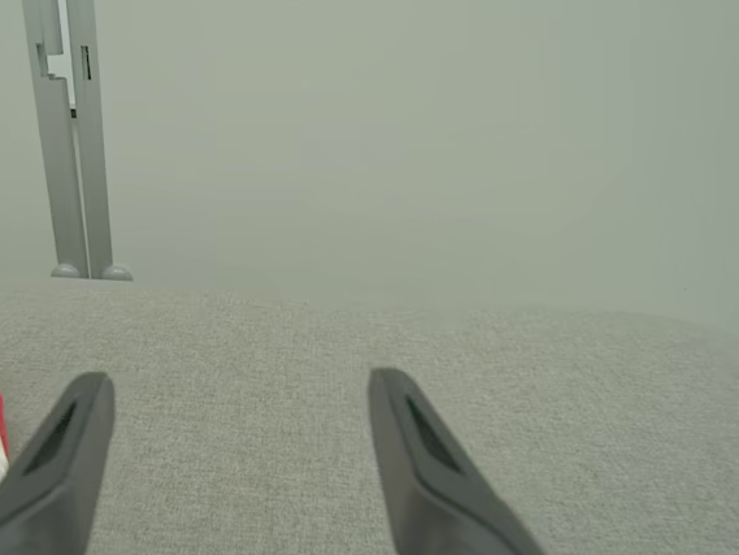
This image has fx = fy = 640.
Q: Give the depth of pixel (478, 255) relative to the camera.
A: 85.7 cm
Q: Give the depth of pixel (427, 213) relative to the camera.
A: 82.6 cm
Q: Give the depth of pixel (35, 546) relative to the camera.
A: 6.8 cm
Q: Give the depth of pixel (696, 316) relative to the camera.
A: 92.6 cm
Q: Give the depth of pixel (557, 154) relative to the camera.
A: 81.8 cm
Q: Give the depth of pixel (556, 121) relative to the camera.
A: 80.2 cm
